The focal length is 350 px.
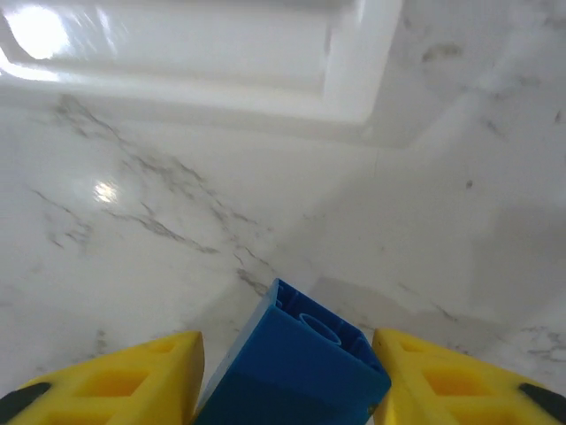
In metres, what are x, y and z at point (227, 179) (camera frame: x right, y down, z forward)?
(-0.021, -0.014, 0.132)

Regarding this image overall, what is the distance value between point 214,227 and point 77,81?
79 millimetres

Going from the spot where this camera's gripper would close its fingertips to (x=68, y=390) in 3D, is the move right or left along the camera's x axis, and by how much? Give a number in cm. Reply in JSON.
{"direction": "left", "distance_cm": 3.9}

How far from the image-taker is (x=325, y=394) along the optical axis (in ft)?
0.248

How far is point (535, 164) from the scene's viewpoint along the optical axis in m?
0.126

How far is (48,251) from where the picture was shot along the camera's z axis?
13.4cm

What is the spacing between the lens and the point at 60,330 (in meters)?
0.133

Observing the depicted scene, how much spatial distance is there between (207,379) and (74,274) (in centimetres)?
6.5

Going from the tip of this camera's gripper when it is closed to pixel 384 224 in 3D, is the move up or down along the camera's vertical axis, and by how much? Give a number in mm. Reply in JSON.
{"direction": "up", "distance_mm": 33}

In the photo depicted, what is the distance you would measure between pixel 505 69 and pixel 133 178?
5.74 inches

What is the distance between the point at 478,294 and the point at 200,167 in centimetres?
11.3

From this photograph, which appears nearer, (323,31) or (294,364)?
(294,364)

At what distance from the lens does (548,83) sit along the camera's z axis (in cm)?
12.7

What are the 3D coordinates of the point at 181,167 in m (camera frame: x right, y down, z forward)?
(-0.039, -0.018, 0.133)

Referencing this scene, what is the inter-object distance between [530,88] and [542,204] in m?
0.043

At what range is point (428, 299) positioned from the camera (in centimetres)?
12.7

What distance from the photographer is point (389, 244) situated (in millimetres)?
128

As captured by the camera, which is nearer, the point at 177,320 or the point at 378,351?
the point at 378,351

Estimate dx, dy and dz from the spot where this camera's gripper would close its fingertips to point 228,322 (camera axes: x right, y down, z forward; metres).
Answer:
(-0.021, 0.004, 0.037)

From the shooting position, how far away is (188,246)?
0.131 meters

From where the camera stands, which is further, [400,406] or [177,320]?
[177,320]

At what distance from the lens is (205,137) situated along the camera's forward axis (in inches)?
5.22

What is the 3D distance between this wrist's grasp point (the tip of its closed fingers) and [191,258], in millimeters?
55

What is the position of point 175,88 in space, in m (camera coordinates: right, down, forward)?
(-0.041, -0.048, 0.133)

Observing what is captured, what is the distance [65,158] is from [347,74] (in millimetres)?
113
